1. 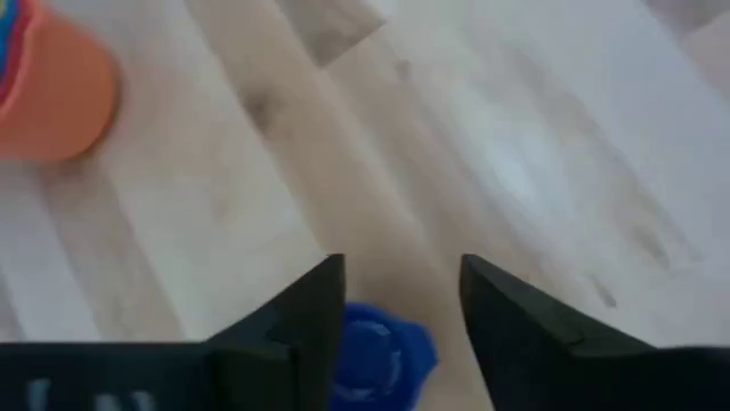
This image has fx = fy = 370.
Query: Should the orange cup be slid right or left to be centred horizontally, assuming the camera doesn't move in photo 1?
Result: right
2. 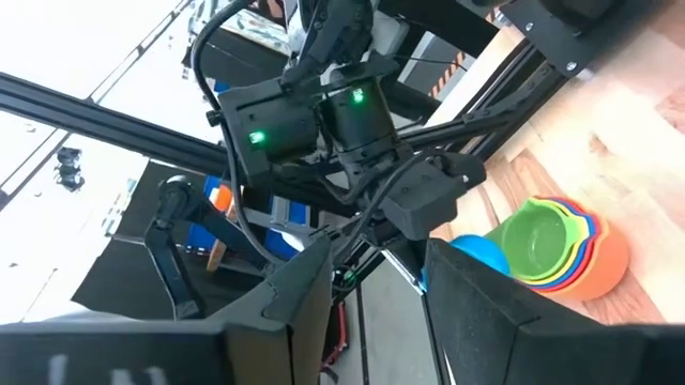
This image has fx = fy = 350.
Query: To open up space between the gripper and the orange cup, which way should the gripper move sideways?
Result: left
